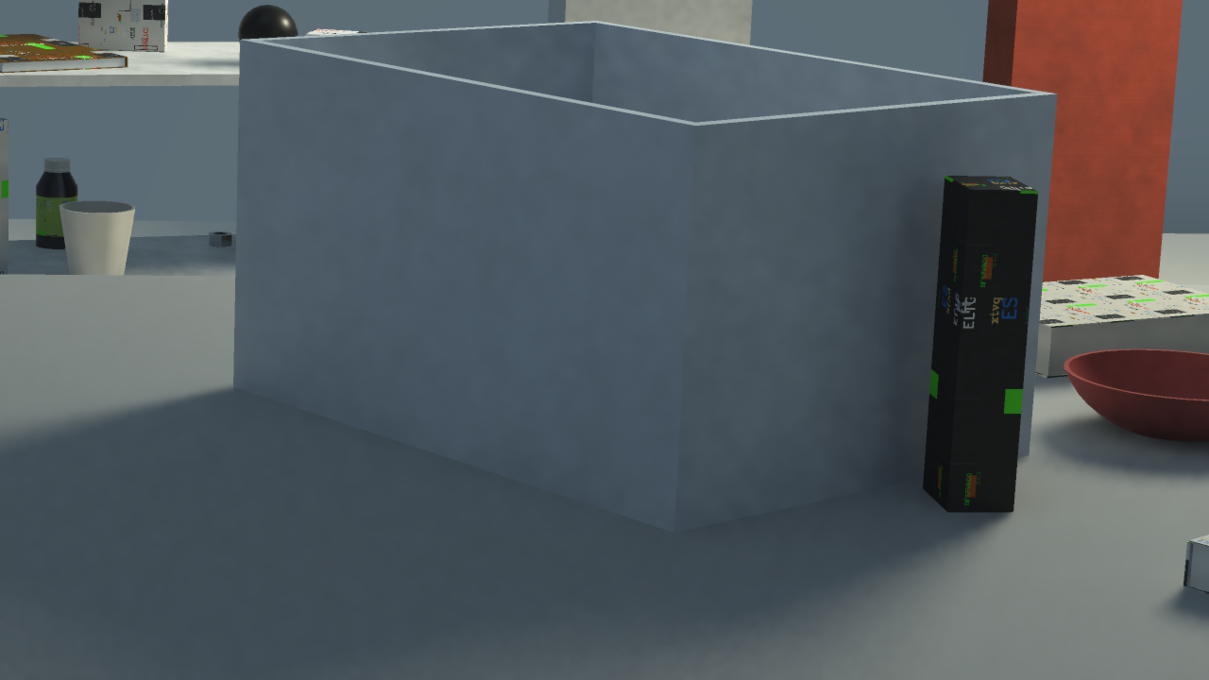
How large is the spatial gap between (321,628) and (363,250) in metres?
0.406

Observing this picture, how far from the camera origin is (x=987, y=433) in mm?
1632

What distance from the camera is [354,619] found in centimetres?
140.2

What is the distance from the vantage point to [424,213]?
1.698 meters

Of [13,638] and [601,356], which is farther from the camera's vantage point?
[601,356]

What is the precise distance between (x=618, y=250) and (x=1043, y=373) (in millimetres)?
510

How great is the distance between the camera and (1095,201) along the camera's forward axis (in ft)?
14.475

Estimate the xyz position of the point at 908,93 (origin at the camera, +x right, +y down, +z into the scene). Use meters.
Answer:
(0.186, -0.151, 1.802)

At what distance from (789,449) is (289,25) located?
1.757m

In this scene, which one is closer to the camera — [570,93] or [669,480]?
[669,480]

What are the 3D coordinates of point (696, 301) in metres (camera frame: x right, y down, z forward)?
(0.049, -0.020, 1.552)

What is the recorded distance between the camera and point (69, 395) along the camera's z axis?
1815mm

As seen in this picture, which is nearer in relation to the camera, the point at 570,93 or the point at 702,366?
the point at 702,366

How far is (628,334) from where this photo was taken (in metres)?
1.583

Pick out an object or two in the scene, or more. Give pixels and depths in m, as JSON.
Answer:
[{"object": "box", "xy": [979, 343], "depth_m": 1.620}]

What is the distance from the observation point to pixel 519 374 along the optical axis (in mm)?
1653

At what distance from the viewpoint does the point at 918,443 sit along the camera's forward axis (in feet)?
5.582

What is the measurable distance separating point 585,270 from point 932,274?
8.42 inches
